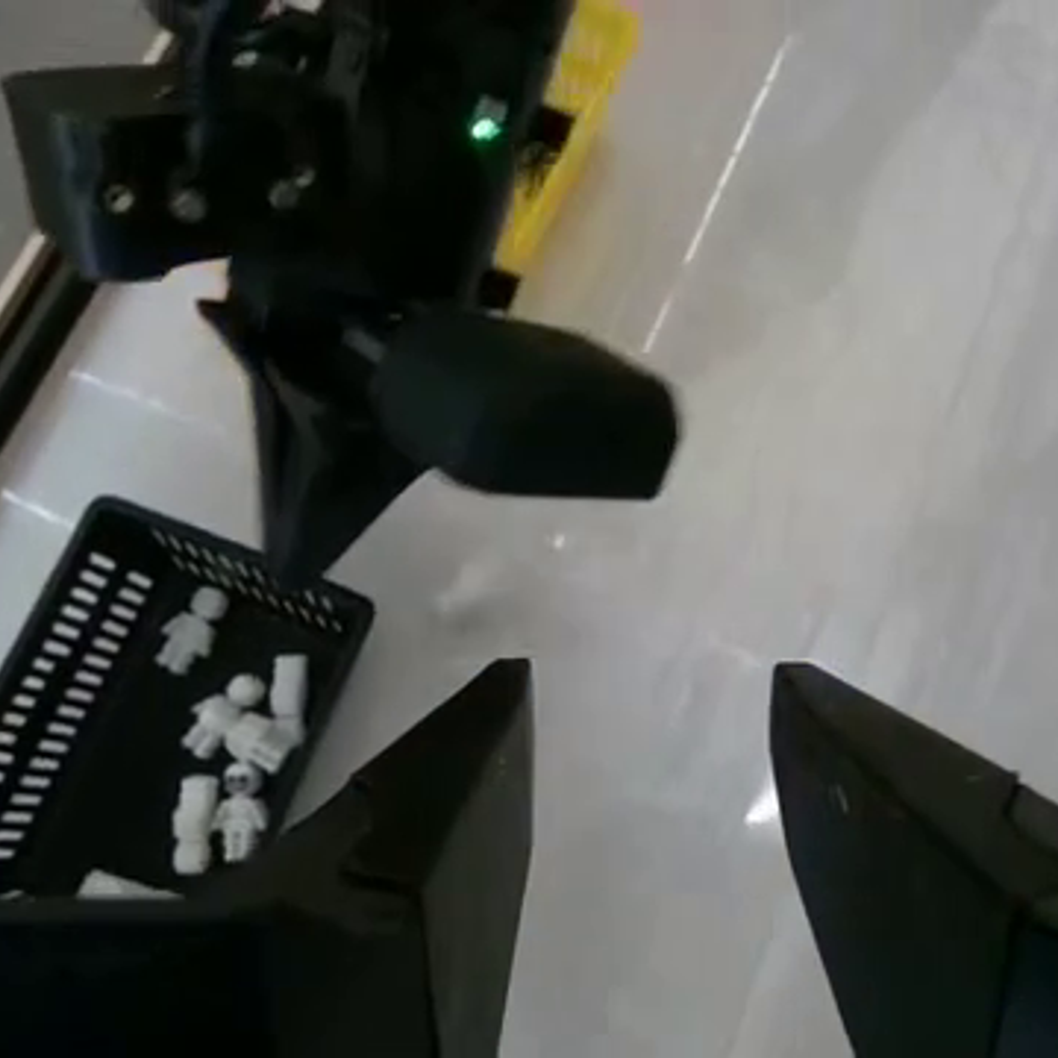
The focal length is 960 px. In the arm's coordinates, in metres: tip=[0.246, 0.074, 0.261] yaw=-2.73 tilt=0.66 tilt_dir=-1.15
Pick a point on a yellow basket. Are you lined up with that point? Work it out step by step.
Yellow basket: pixel (592, 72)
Spot straight below the gripper: (606, 800)
Error right in the picture ≈ -0.002 m
Error up in the picture ≈ 0.306 m
Picture right, in the arm's axes = (cos(yaw), sin(yaw)) = (cos(-2.73), sin(-2.73)) = (-0.916, -0.400)
Picture up, in the arm's axes = (-sin(yaw), cos(yaw)) = (0.400, -0.916)
Move = error right × picture right + error up × picture up = -0.002 × (-0.916, -0.400) + 0.306 × (0.400, -0.916) = (0.124, -0.279) m
Goal = tip + move = (0.246, 0.074) + (0.124, -0.279) = (0.370, -0.205) m
Distance to move = √(0.124² + (-0.279)²) = 0.305 m
Lined up (within 0.02 m)? 0.305 ≥ 0.02, so no
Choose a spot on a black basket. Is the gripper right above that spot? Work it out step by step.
Black basket: pixel (48, 809)
Spot straight below the gripper: (606, 800)
Error right in the picture ≈ -0.211 m
Error up in the picture ≈ -0.003 m
Picture right, in the arm's axes = (cos(yaw), sin(yaw)) = (cos(-2.73), sin(-2.73)) = (-0.916, -0.400)
Picture up, in the arm's axes = (-sin(yaw), cos(yaw)) = (0.400, -0.916)
Move = error right × picture right + error up × picture up = -0.211 × (-0.916, -0.400) + (-0.003) × (0.400, -0.916) = (0.192, 0.087) m
Goal = tip + move = (0.246, 0.074) + (0.192, 0.087) = (0.438, 0.161) m
Distance to move = √(0.192² + 0.087²) = 0.211 m
Lined up (within 0.02 m)? 0.211 ≥ 0.02, so no
